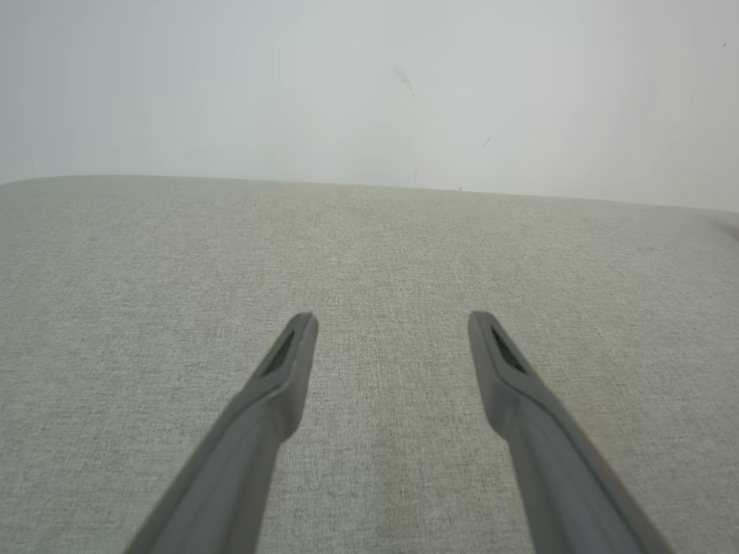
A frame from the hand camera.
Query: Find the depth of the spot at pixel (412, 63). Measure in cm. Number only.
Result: 56
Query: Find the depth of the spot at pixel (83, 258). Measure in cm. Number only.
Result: 26
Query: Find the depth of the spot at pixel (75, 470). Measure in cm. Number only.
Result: 15
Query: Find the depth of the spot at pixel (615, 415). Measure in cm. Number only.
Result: 18
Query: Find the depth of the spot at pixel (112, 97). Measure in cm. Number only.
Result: 57
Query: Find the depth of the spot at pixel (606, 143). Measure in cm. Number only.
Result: 67
